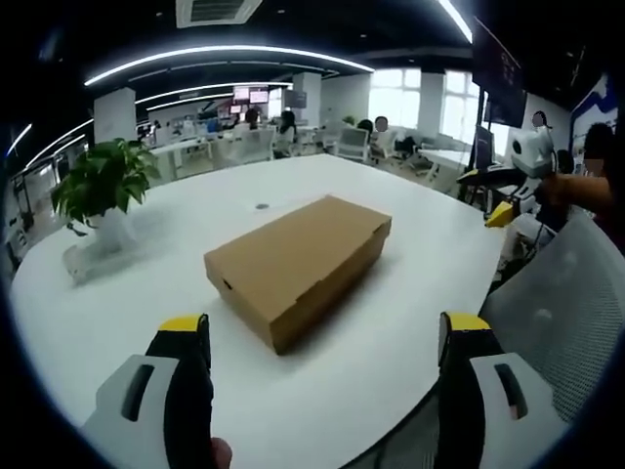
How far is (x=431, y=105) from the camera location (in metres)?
3.899

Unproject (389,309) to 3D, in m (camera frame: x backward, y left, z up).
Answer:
(-0.304, -0.110, -0.133)

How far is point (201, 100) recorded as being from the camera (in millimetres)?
4836

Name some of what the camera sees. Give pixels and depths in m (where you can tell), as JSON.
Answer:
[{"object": "plain brown cardboard shoe box", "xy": [296, 264], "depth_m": 0.263}, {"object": "potted green plant", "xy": [98, 191]}, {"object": "white round table", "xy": [410, 234], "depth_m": 0.500}]

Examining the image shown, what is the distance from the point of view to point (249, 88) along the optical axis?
2753mm

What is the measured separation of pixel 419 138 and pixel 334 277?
5.147 m

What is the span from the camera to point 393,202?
0.670 meters

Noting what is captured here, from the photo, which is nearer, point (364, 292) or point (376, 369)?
point (376, 369)

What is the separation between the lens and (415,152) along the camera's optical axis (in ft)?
13.386

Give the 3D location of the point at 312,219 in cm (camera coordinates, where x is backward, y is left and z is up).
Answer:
(-36.4, 1.6, 1.4)

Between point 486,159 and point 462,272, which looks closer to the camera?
point 462,272

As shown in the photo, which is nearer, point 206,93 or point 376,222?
point 376,222

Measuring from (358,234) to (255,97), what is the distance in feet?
11.680

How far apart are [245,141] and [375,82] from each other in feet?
16.031

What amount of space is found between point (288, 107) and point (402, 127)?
273.4 cm

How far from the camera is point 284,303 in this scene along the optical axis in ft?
0.682

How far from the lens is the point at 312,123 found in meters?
6.113

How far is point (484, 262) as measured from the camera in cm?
39.6
